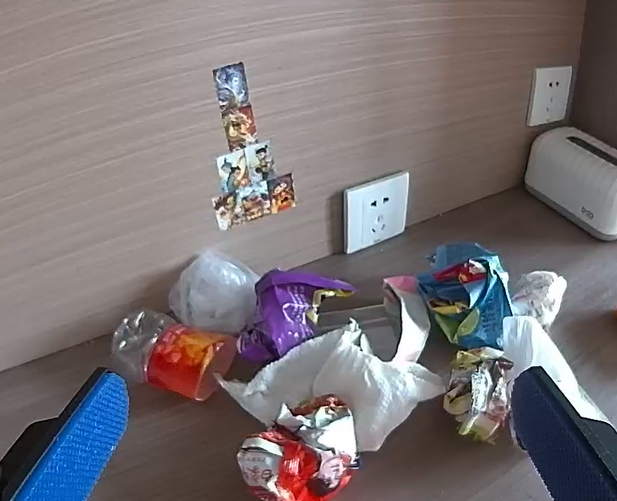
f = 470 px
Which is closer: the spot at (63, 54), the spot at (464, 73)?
the spot at (63, 54)
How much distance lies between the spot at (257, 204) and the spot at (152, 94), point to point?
15.6 centimeters
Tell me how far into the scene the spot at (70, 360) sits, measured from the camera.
43.2 centimeters
